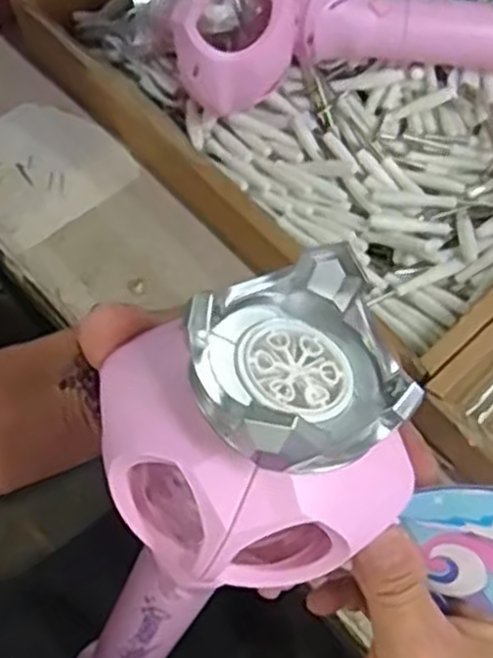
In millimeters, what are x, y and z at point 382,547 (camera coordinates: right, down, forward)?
(48, 77, 268)

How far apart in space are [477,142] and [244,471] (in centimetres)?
35.4

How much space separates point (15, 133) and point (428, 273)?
30.2 centimetres

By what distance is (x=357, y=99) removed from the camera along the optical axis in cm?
52.2

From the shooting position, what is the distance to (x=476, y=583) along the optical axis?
0.276 m

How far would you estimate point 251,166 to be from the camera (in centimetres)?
50.7

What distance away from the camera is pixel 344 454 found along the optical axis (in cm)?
22.7

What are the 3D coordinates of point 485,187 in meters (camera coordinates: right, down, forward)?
(0.150, -0.088, 0.490)

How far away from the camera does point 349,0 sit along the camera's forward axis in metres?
0.469

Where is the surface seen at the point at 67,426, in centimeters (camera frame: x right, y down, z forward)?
(-7.9, 4.4, 35.1)

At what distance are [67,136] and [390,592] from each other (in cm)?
40.7

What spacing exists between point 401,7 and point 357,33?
3.0 cm

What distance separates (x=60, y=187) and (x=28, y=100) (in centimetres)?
7.8

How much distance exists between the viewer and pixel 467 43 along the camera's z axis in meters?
0.492

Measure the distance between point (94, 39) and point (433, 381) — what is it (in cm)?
33.7

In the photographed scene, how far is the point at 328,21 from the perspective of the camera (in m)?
0.473

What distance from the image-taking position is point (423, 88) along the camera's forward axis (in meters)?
0.513

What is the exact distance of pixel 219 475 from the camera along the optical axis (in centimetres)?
22.5
